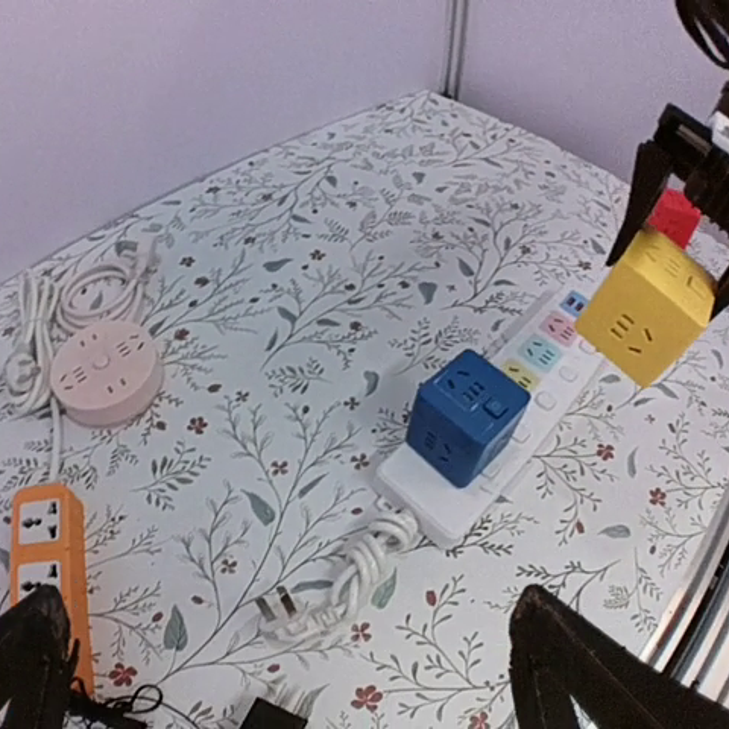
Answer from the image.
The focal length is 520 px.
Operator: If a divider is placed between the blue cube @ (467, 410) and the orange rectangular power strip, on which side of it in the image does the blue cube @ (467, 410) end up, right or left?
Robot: right
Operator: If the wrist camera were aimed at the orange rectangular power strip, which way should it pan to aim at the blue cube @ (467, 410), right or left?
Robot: right
